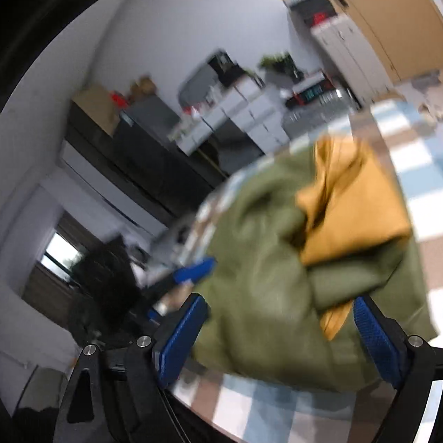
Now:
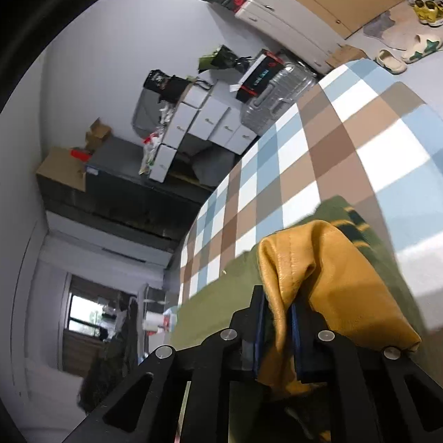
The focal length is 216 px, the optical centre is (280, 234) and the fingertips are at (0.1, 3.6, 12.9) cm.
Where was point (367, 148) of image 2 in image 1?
[397, 152]
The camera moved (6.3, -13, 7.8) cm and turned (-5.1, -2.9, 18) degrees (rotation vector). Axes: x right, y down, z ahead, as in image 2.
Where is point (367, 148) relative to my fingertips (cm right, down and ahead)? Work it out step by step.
Same point in image 1: (397, 152)
Lens distortion: too large to triangulate
Depth ~ 20.4 cm
Right of the camera ~ 9.2 cm
Down from the camera ~ -9.2 cm
Offset = (right, down, depth) - fingertips = (9.2, -9.2, 20.4) - (0.1, 3.6, 12.9) = (9.1, -12.8, 7.5) cm
Between the fingers? no
